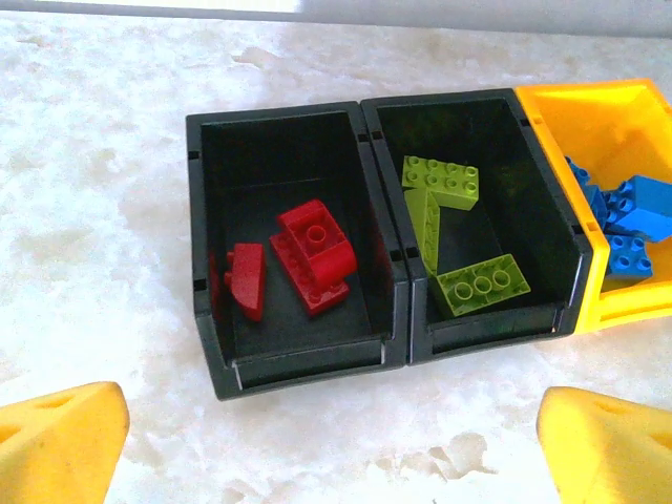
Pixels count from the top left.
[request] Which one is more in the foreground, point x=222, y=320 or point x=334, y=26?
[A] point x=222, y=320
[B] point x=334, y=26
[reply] A
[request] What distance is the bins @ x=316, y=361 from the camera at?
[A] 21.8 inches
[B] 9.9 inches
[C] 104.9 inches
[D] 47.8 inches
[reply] B
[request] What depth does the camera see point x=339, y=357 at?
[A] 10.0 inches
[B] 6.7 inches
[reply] A
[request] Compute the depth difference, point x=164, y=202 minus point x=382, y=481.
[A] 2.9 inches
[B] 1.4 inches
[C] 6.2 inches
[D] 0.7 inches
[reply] A
